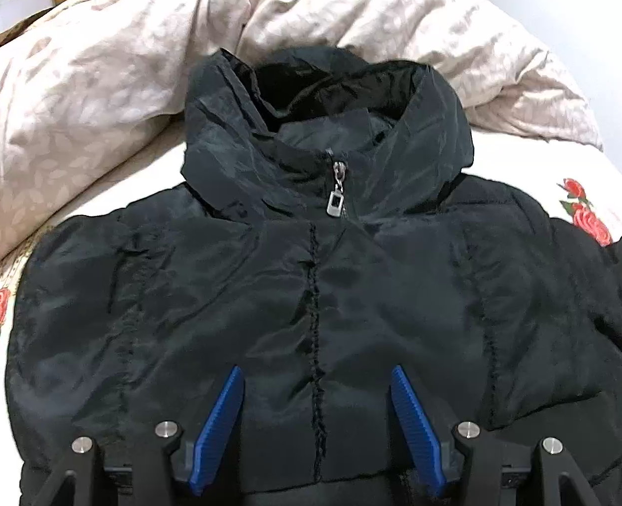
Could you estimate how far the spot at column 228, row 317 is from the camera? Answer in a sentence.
That's 13.1 cm.

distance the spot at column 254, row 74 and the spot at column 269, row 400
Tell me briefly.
Somewhere around 34.1 cm.

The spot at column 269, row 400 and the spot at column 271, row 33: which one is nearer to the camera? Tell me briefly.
the spot at column 269, row 400

